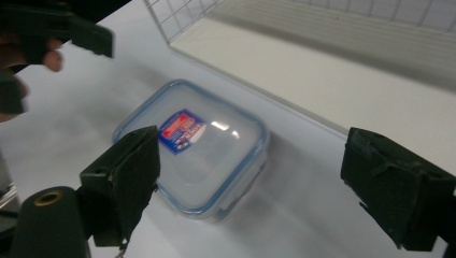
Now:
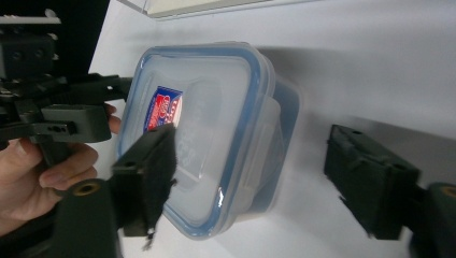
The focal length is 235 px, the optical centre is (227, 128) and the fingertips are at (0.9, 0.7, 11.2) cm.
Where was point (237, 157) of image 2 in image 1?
[235, 177]
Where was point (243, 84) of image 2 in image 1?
[253, 139]
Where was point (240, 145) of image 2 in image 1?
[239, 172]
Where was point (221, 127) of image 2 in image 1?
[229, 157]
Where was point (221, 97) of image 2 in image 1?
[235, 139]
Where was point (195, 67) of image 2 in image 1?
[221, 113]
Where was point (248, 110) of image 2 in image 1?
[251, 155]
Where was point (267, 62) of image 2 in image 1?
[269, 135]
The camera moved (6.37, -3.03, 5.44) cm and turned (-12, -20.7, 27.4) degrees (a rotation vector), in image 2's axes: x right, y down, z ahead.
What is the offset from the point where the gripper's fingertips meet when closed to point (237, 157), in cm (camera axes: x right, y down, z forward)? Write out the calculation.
Same point in image 1: (235, 177)
Lens distortion: small
With the camera's turn undone = (235, 177) rotated by (12, 20.7, -27.4) degrees = (333, 100)
Disparity in x = 333 - 237 = 96 px
Pixels from centre = 333 - 227 = 106 px
Depth = (focal length * move right - pixels from centre * move ahead) / disparity = (235 * 6.37 - 106 * 5.44) / 96 = (1496.95 - 576.64) / 96 = 920.31 / 96 = 9.6 cm
Right of the camera = (x - centre x) * depth / focal length = (237 - 227) * 9.6 / 235 = 0.4 cm
Down from the camera = (y - centre y) * depth / focal length = (157 - 128) * 9.6 / 235 = 1.2 cm
Offset = (right, down, depth) - fingertips = (0.4, 1.2, 9.6) - (0.9, 0.7, 11.2) = (-0.5, 0.5, -1.6) cm
Is that point where the fingertips would close? yes
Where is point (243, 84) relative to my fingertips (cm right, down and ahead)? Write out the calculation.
Same point in image 1: (253, 139)
Lens distortion: small
With the camera's turn undone = (253, 139) rotated by (12, 20.7, -27.4) degrees = (335, 52)
Disparity in x = 335 - 243 = 92 px
Pixels from centre = 335 - 227 = 108 px
Depth = (focal length * move right - pixels from centre * move ahead) / disparity = (235 * 6.37 - 108 * 5.44) / 92 = (1496.95 - 587.52) / 92 = 909.43 / 92 = 9.9 cm
Right of the camera = (x - centre x) * depth / focal length = (243 - 227) * 9.9 / 235 = 0.7 cm
Down from the camera = (y - centre y) * depth / focal length = (84 - 128) * 9.9 / 235 = -1.9 cm
Offset = (right, down, depth) - fingertips = (0.7, -1.9, 9.9) - (0.9, 0.7, 11.2) = (-0.2, -2.6, -1.3) cm
Is that point where the fingertips would close? no
